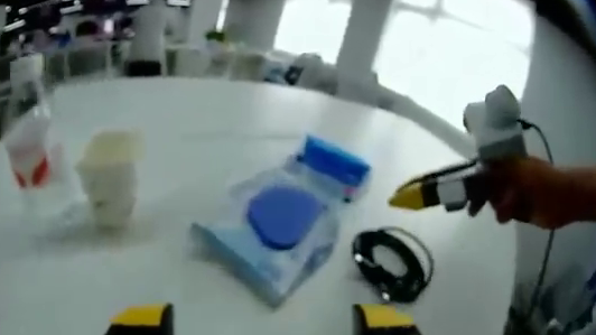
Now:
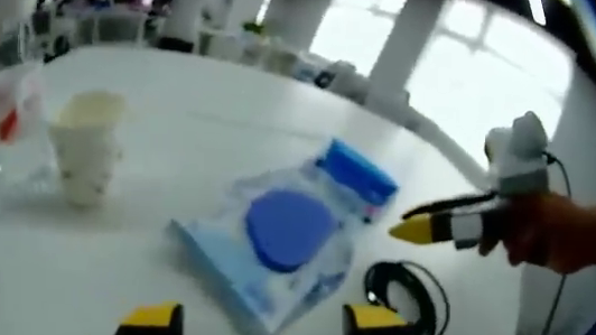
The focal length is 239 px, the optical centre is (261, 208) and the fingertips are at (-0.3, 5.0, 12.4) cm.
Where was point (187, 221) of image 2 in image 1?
[205, 221]
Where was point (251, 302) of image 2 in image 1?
[265, 274]
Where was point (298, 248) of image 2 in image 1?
[293, 230]
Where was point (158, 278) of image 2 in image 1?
[189, 271]
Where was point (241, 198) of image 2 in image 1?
[240, 199]
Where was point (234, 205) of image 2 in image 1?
[236, 205]
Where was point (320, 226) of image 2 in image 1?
[309, 211]
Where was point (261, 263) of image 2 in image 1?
[266, 245]
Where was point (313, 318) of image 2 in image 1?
[313, 281]
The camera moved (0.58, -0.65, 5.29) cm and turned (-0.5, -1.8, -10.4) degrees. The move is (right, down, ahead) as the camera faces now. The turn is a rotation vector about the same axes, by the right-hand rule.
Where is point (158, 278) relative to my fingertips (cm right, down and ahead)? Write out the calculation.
Same point in image 1: (189, 271)
Lens distortion: too large to triangulate
Estimated depth ≈ 14.5 cm
Right of the camera ≈ -6.9 cm
Down from the camera ≈ 4.7 cm
Offset = (right, down, depth) − fingertips = (-6.9, 4.7, 14.5) − (-0.3, 5.0, 12.4) = (-6.6, -0.3, 2.1) cm
Is that point where the fingertips would close? no
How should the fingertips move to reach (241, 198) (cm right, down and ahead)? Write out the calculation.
Same point in image 1: (240, 199)
Lens distortion: small
Without the rotation = (240, 199) rotated by (0.5, 1.8, 10.4) degrees = (250, 194)
Disparity in x = 250 − 241 = 9 px, too small to triangulate
Estimated depth ≈ 21.5 cm
Right of the camera = (x − centre x) × depth ÷ focal length = (241 − 261) × 21.5 ÷ 239 = -1.8 cm
Down from the camera = (y − centre y) × depth ÷ focal length = (198 − 208) × 21.5 ÷ 239 = -0.9 cm
Offset = (right, down, depth) − fingertips = (-1.8, -0.9, 21.5) − (-0.3, 5.0, 12.4) = (-1.5, -5.9, 9.1) cm
Is that point where the fingertips would close? no
